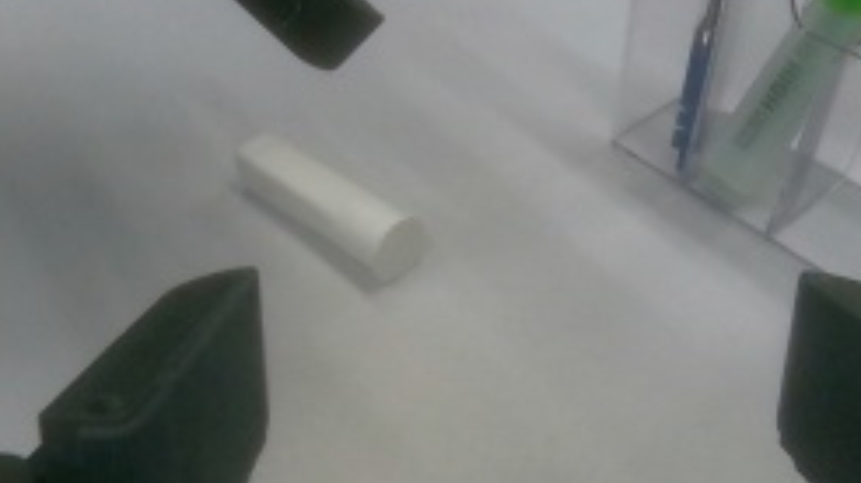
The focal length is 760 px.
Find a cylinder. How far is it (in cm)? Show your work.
Pixel: (334, 208)
Opposite edges: (314, 229), (347, 179)
Span in the image = √((347 − 314)² + (229 − 179)²) = 60 px
Physical span ≈ 2.3 cm
Distance = focal length × physical span ÷ span in the image = 760 × 2.3 ÷ 60 = 29.1 cm
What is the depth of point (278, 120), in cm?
36.0
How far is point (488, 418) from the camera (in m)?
0.246
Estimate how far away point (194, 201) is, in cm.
32.2
